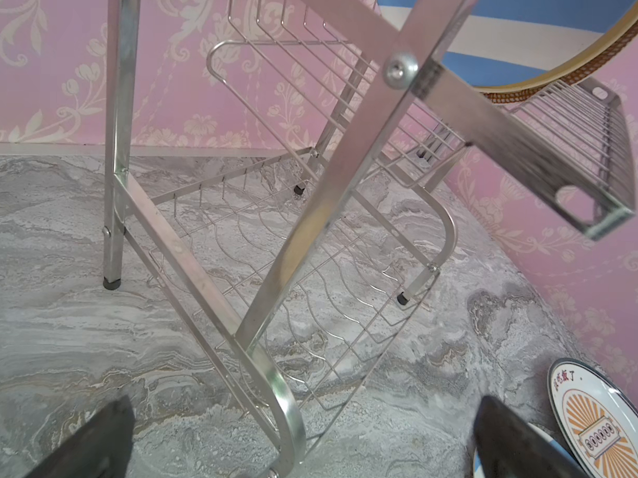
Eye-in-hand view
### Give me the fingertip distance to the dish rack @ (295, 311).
Estimated at 0.346 metres.

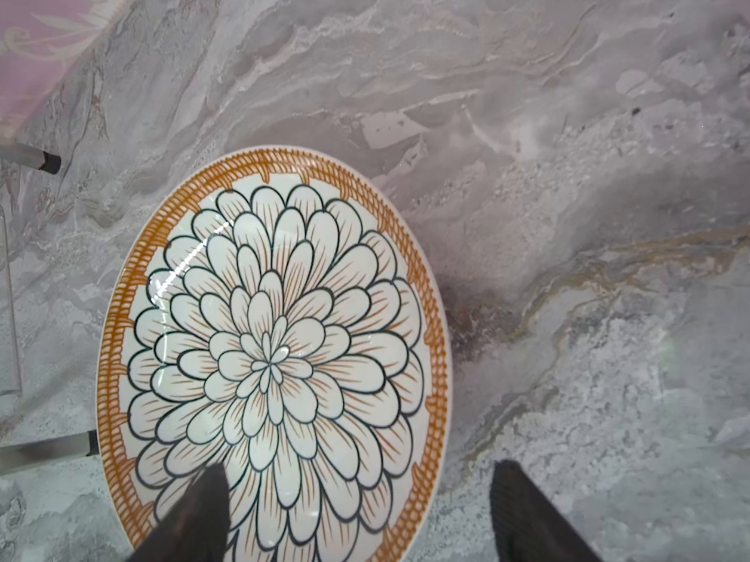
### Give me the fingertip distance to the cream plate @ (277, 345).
Estimated at 0.140 metres.

